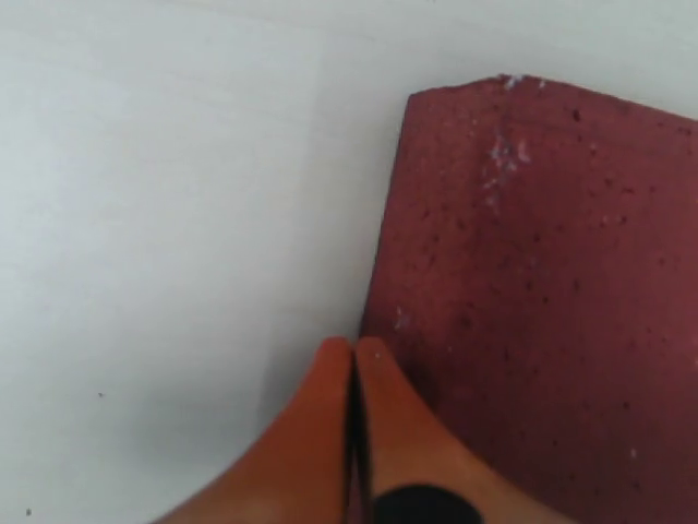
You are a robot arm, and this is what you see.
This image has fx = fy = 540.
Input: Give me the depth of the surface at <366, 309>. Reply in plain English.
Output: The z-distance from the camera to the surface at <366, 309> is 14.4 cm.
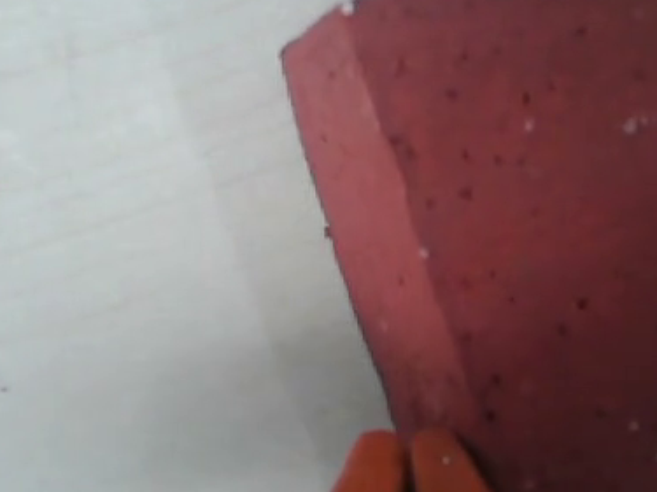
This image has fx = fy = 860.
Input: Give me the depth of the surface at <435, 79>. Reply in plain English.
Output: The z-distance from the camera to the surface at <435, 79> is 10.0 cm.
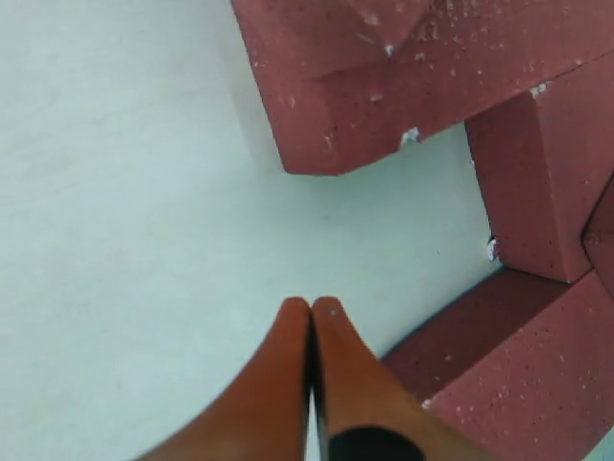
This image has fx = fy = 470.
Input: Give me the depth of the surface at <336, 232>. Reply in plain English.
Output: The z-distance from the camera to the surface at <336, 232> is 24.5 cm.
